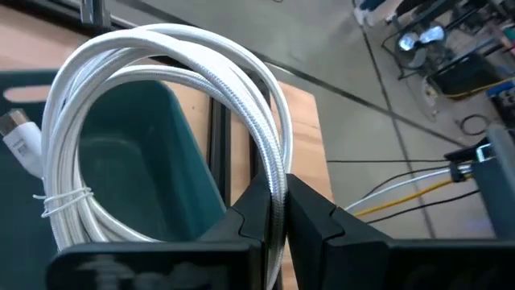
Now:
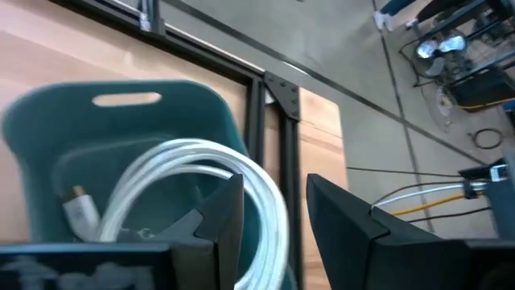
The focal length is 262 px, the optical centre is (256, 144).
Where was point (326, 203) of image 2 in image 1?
on the gripper
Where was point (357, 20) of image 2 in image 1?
[338, 17]
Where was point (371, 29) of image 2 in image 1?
[352, 25]
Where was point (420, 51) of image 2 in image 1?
[402, 43]
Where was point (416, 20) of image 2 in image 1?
[395, 14]
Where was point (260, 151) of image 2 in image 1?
[226, 146]
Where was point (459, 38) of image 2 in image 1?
[438, 28]
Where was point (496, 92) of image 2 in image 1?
[478, 79]
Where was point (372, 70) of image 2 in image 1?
[356, 65]
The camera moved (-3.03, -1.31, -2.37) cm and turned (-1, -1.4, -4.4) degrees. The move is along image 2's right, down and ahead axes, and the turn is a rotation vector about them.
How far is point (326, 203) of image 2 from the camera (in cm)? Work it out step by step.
Same point in image 1: it moves with the camera, so can't triangulate
Depth by eye ≈ 8.9 cm
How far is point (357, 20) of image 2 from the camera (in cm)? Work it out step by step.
Same point in image 1: (338, 17)
Lens distortion: small
Without the rotation = (338, 17) rotated by (1, 1.4, 4.4) degrees = (356, 17)
Shift in y = 17 - 20 = -3 px, too small to triangulate
Depth by eye ≈ 277.7 cm
